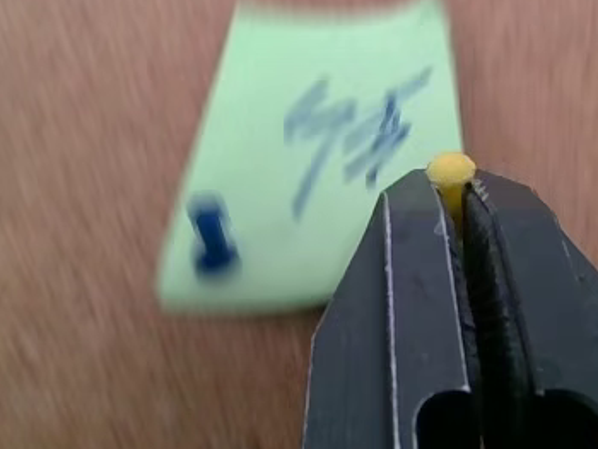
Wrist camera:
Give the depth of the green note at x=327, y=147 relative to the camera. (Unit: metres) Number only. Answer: 0.135
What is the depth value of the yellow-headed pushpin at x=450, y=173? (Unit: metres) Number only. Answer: 0.093
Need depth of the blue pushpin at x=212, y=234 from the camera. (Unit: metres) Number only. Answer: 0.115
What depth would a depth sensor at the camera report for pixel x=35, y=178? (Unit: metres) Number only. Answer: 0.139
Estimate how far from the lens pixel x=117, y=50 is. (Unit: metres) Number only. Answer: 0.163
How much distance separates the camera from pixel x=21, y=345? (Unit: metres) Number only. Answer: 0.116
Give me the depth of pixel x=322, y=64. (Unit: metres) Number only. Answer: 0.151
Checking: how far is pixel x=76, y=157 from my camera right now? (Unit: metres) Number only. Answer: 0.141
